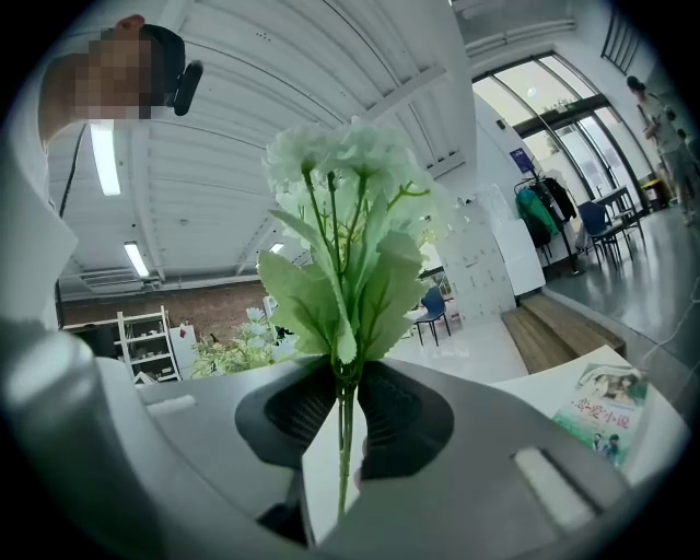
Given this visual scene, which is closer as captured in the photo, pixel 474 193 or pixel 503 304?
pixel 503 304

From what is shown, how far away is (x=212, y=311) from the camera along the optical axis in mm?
3532

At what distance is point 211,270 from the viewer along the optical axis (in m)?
3.63

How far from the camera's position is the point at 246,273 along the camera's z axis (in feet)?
14.19

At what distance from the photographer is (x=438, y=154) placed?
2.46 meters

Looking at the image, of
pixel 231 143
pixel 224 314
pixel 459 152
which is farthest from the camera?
pixel 224 314

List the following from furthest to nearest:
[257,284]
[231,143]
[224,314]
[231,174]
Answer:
[257,284], [224,314], [231,174], [231,143]

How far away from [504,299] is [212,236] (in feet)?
16.71

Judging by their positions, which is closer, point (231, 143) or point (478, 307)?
point (231, 143)

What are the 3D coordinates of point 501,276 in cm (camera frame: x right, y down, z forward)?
(227.8, 3.1, 201.3)

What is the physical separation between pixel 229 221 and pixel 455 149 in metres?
4.27

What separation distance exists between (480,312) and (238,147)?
12.919 feet

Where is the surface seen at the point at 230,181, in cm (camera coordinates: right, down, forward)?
(-156.4, -120.4, 169.5)

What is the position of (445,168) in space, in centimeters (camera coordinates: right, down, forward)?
(182.3, -203.5, 263.9)

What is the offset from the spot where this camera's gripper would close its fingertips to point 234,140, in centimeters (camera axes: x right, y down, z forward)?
(-120.9, -144.6, 112.1)

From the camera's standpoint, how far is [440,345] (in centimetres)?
222.6

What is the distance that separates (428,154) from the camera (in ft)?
7.96

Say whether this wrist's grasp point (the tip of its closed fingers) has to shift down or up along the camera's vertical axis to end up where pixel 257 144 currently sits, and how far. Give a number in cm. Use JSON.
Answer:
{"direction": "up", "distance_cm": 147.9}

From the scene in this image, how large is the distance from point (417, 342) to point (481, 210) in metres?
2.45

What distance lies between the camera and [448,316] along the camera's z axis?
2.85 m

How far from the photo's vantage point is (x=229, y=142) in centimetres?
121.9

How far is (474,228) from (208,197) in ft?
12.99

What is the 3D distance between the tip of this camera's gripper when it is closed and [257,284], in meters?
5.44

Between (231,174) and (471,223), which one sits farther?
(471,223)

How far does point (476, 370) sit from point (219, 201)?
385.0 centimetres

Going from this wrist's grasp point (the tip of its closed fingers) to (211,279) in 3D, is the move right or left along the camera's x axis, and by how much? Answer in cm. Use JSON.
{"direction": "left", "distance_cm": 362.4}

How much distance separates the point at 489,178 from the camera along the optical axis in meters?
2.20
